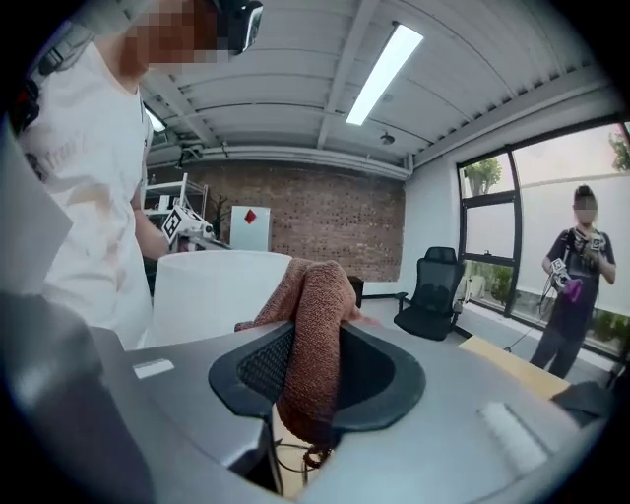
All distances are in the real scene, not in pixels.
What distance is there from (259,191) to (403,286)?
3397mm

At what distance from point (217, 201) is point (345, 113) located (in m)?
2.551

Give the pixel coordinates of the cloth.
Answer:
[314,375]

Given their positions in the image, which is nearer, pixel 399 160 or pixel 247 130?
pixel 247 130

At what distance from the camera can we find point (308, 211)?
2.609m

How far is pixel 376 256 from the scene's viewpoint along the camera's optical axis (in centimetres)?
283.7

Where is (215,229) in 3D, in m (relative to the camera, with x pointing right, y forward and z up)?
(-1.633, 2.109, 0.286)

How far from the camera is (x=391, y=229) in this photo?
9.345ft

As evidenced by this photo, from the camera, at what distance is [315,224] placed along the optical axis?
2639 mm

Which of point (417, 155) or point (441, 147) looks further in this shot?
point (417, 155)

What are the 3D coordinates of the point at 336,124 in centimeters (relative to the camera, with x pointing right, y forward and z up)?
(29.5, 188.6, 188.7)

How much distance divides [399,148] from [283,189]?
7.417 ft

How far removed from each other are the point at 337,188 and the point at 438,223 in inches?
74.20

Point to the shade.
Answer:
(212,290)

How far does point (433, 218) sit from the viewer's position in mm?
2147

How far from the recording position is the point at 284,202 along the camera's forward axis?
254.8 centimetres

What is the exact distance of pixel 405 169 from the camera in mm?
2343

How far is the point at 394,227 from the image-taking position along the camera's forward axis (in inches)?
112.49

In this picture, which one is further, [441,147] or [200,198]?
[200,198]
